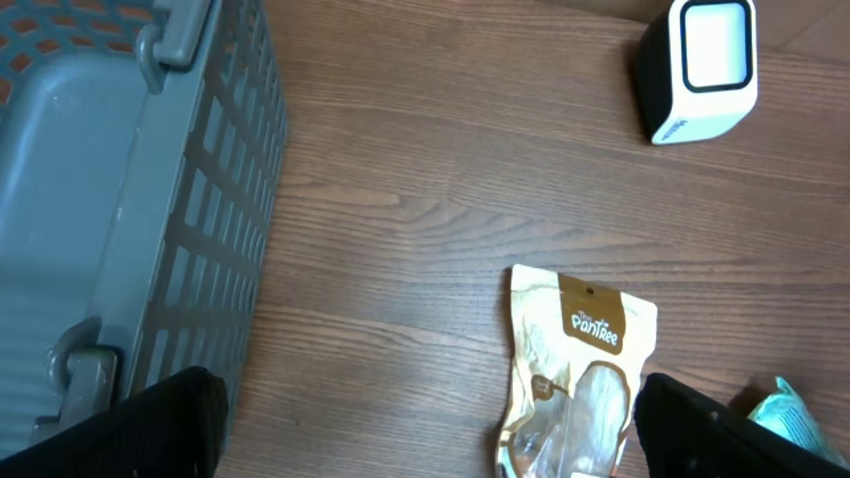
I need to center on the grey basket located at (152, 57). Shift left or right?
left
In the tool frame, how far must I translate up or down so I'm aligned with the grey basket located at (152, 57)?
up 63 mm
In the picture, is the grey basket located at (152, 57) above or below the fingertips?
above
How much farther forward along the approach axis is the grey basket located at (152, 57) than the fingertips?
102 mm
